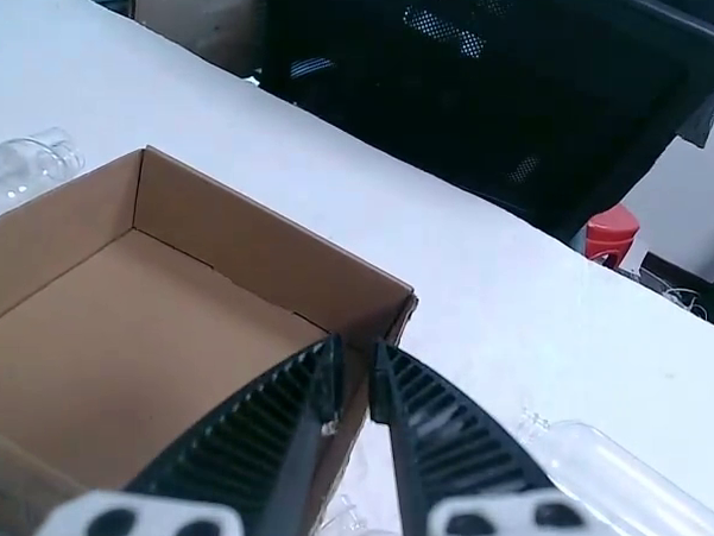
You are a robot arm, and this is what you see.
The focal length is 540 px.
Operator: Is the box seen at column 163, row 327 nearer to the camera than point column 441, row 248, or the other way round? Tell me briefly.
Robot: That's the box seen at column 163, row 327.
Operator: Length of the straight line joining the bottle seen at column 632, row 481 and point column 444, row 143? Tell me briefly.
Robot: roughly 36.8 cm
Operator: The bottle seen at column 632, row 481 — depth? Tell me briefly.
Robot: Looks like 28.6 cm.
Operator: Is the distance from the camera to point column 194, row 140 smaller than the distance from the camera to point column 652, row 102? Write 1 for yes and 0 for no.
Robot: 1
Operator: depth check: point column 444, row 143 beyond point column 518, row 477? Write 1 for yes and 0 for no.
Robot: 1
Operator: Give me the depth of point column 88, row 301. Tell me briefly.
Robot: I'd estimate 25.3 cm.
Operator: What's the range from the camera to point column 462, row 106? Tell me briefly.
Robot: 52.8 cm or so.
